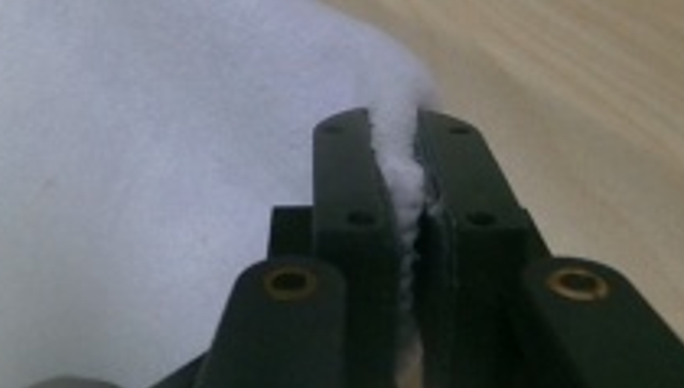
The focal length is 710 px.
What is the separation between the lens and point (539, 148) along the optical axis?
6.05 inches

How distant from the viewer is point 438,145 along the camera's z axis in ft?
0.33

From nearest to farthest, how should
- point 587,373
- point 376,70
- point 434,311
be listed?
1. point 587,373
2. point 434,311
3. point 376,70

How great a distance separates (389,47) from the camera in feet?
0.52

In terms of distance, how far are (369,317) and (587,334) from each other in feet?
0.08

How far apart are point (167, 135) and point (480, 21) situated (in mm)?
80

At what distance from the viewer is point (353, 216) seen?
0.08 m

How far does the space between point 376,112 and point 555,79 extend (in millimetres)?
56

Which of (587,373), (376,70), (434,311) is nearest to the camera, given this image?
(587,373)

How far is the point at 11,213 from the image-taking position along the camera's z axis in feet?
0.57

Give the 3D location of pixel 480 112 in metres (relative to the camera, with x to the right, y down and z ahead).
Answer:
(0.031, -0.019, 0.159)

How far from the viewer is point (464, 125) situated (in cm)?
10.8

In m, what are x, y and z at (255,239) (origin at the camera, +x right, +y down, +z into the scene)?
(-0.018, 0.009, 0.151)

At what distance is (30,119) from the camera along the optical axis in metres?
0.18

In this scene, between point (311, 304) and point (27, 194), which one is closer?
point (311, 304)

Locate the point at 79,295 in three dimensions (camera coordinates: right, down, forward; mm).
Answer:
(-60, 23, 162)

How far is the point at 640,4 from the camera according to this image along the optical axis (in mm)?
160

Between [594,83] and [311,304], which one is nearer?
[311,304]

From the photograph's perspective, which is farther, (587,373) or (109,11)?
(109,11)

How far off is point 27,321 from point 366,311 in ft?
0.37

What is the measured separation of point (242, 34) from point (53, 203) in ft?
0.20

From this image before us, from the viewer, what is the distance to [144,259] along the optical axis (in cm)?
16.0

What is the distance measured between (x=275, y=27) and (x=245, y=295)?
10.7cm
